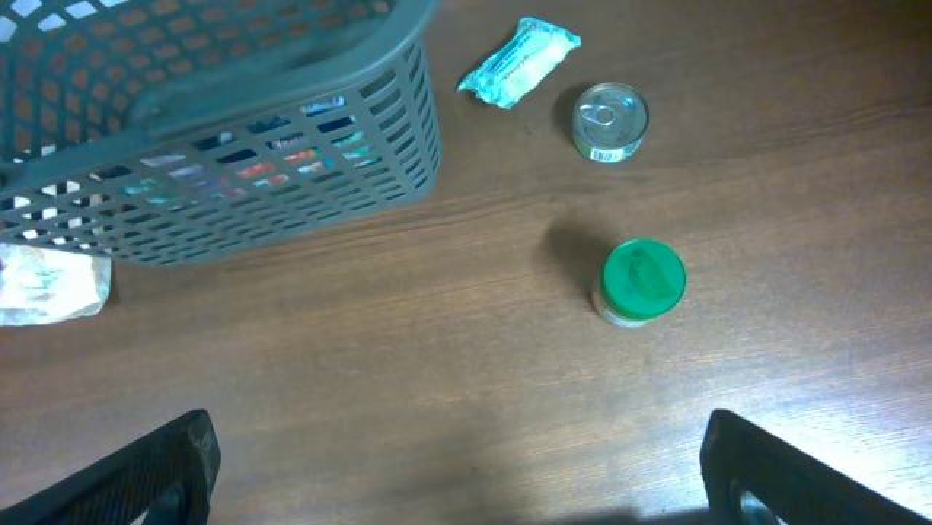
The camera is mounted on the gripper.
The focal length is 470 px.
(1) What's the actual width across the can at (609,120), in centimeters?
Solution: About 7.4 cm across.
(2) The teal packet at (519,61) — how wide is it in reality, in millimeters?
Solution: roughly 56 mm
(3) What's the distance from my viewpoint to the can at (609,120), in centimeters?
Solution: Approximately 47.8 cm.
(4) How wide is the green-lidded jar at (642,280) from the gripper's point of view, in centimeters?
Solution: 6.7 cm wide.
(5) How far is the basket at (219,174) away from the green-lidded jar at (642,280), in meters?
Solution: I'd say 0.329 m.
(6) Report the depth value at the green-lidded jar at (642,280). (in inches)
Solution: 15.1 in or so.
